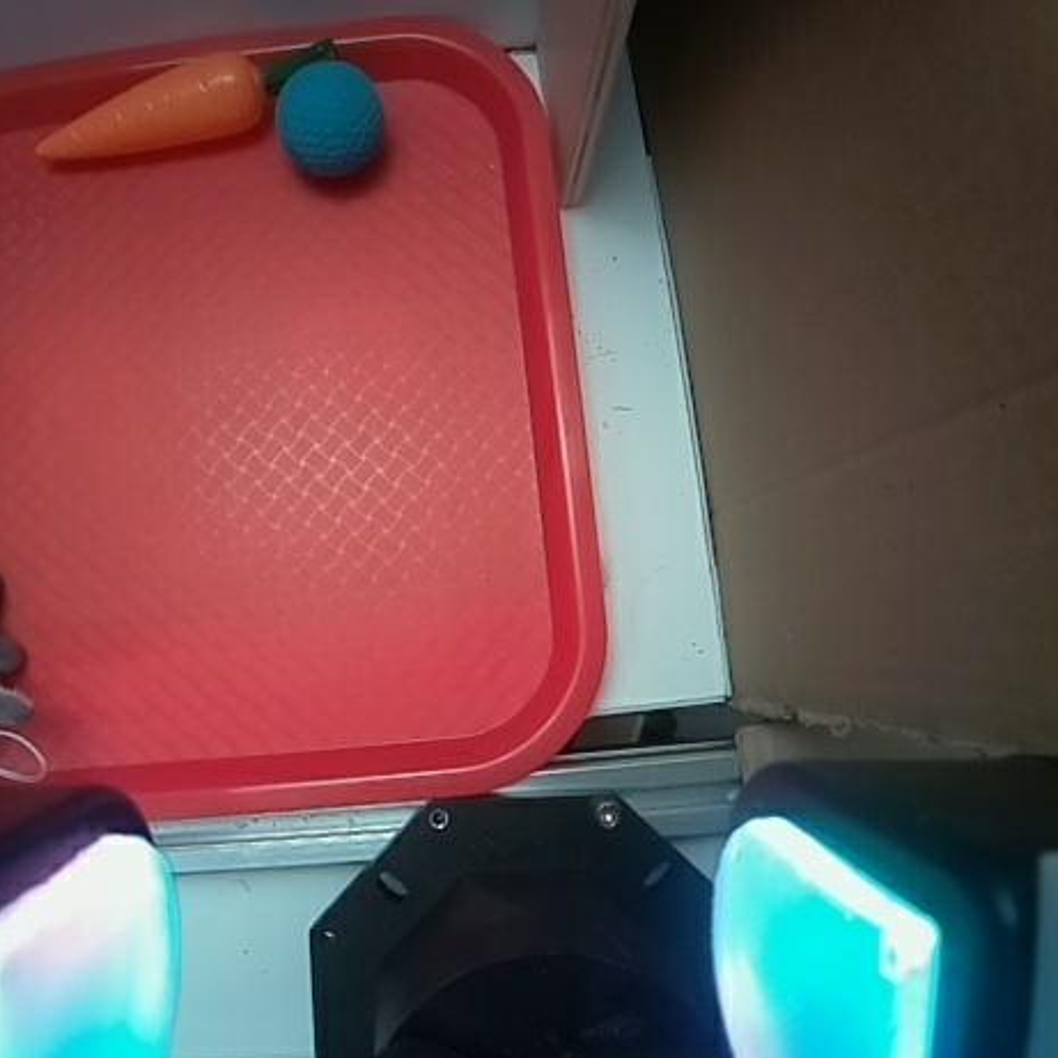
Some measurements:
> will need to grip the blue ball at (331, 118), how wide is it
4.2 cm
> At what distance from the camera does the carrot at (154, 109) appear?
28.8 cm
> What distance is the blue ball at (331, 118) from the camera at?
27.4 cm
